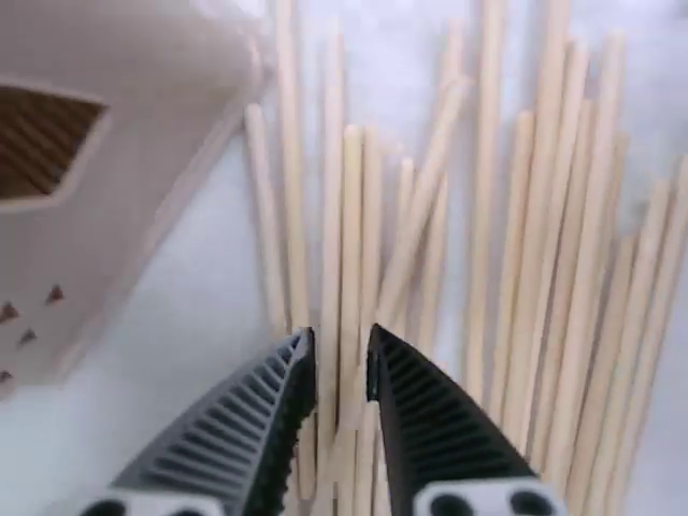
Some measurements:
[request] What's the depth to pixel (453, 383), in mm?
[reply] 107 mm
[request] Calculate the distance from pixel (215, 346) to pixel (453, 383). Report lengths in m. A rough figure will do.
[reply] 0.09 m
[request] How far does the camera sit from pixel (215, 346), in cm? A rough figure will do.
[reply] 17 cm
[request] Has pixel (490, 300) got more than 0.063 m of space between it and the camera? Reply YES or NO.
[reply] YES
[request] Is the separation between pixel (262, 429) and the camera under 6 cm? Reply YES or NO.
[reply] NO
